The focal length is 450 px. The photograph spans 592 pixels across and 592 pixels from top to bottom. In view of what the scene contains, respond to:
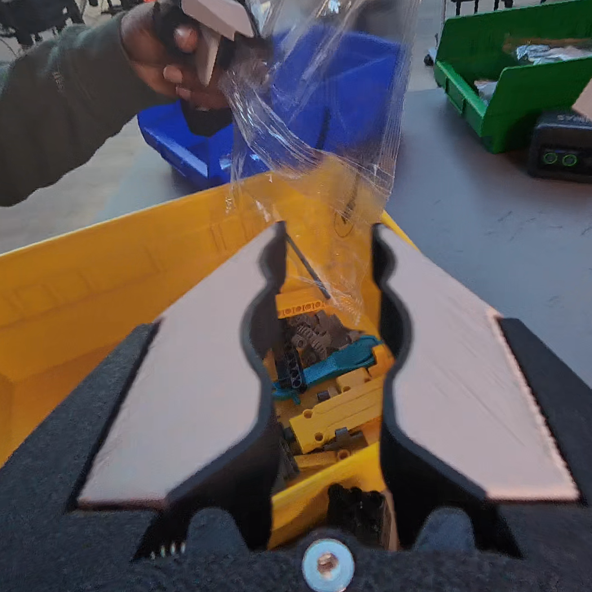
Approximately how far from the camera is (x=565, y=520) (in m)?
0.059

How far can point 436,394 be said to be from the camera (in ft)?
0.254

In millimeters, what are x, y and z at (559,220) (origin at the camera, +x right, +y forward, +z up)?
(256, 412, 75)

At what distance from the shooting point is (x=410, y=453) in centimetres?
6.9

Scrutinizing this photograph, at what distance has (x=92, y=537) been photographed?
62mm

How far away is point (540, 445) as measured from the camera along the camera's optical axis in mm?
68

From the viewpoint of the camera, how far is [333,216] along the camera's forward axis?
20.0 cm

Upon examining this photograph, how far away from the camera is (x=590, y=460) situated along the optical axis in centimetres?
6.5

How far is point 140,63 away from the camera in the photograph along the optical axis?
37.6 centimetres

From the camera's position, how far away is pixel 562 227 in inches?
15.89
